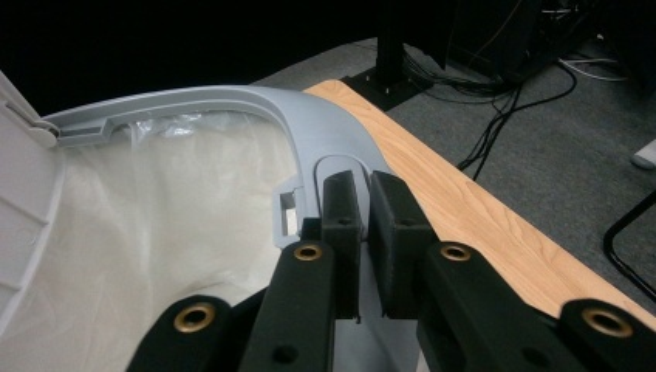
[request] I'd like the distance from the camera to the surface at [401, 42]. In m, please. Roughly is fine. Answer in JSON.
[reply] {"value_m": 1.41}
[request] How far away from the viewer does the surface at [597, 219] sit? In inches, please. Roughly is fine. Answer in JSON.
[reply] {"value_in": 41}
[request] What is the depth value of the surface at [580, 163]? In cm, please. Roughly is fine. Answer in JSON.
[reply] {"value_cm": 118}
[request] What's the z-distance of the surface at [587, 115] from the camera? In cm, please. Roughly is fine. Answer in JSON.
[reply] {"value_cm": 132}
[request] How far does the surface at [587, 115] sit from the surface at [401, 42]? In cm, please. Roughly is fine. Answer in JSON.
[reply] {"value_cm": 79}
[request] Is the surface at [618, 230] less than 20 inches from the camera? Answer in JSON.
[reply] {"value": false}
